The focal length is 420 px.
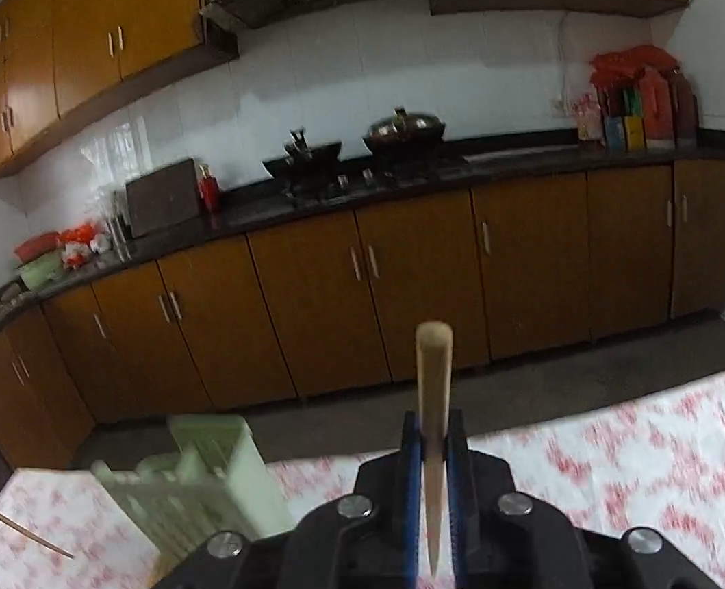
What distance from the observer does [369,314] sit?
4.765ft

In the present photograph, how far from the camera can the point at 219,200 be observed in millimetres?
1843

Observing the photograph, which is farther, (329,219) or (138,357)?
(138,357)

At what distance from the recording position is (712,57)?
3.528ft

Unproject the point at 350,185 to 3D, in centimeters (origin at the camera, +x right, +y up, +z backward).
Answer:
(-4.7, 37.7, -143.7)

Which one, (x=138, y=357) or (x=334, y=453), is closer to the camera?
(x=334, y=453)

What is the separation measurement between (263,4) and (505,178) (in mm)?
1163

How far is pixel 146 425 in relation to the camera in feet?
5.65

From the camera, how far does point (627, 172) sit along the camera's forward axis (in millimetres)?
1203

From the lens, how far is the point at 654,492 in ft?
0.88

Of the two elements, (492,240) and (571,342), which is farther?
(571,342)

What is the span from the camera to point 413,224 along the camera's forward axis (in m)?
1.33

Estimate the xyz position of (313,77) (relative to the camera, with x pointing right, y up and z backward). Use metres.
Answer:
(-0.245, 0.953, -1.682)

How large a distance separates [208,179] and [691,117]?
2151 mm

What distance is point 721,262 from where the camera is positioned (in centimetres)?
127.8

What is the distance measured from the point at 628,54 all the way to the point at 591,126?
41.8 cm

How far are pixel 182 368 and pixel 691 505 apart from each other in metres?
1.67

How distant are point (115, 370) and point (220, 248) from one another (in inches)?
31.09

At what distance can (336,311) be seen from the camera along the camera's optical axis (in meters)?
1.45

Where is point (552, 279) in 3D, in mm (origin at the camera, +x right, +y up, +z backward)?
(661, 58, -1370)

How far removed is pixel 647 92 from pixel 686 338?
1050 mm

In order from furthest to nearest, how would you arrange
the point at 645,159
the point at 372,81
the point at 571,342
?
the point at 372,81, the point at 571,342, the point at 645,159

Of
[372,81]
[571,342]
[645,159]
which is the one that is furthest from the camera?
[372,81]
